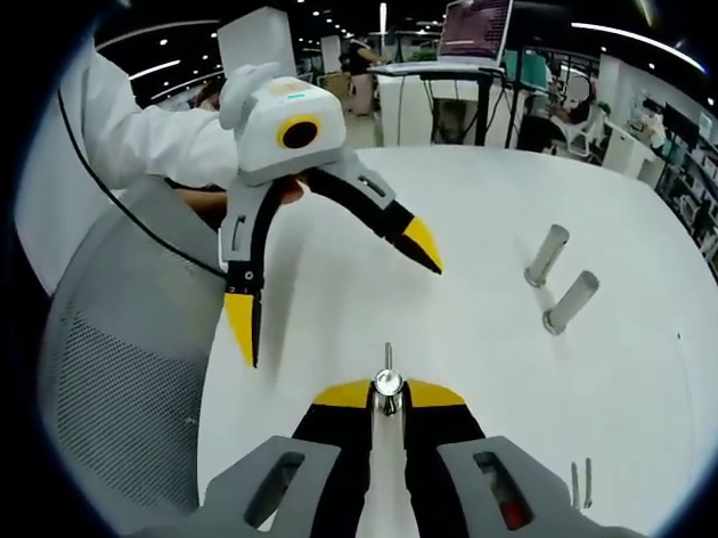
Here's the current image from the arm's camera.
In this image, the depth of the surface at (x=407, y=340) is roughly 18.2 centimetres.
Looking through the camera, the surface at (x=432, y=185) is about 32.4 centimetres away.
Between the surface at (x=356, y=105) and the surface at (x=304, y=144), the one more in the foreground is the surface at (x=304, y=144).
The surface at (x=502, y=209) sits 27.3 centimetres from the camera.
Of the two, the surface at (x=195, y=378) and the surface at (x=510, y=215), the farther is the surface at (x=510, y=215).
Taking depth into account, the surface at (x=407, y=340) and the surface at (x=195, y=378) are 22.8 centimetres apart.
